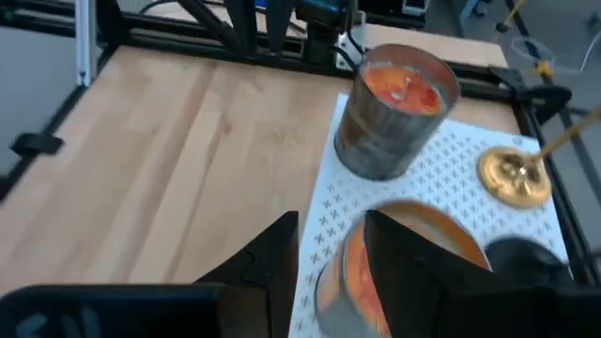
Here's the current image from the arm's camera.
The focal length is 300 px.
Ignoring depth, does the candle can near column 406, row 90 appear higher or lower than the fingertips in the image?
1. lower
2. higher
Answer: 2
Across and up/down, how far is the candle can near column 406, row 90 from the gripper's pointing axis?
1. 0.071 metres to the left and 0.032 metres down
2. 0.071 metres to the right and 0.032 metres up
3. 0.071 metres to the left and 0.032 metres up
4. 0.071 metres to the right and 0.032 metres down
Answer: 2
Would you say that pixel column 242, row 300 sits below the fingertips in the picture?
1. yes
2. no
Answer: 1
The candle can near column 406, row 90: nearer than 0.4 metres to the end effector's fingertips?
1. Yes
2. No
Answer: 1
